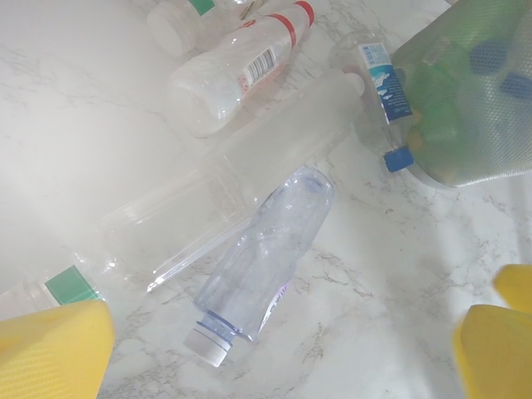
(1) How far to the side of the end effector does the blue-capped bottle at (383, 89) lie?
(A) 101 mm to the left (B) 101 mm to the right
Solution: (B)
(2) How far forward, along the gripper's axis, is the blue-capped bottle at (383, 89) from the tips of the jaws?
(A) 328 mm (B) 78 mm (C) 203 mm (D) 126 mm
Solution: (A)
